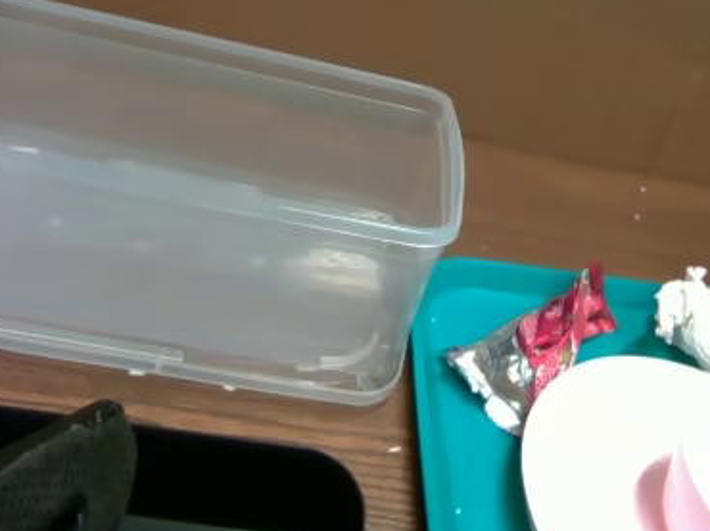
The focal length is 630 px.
Is the gripper's right side, from the camera's view, the side facing the white tissue @ 703,328?
A) yes
B) no
=> A)
Which side of the photo is the white tissue @ 703,328 on, right or left?
A) left
B) right
=> B)
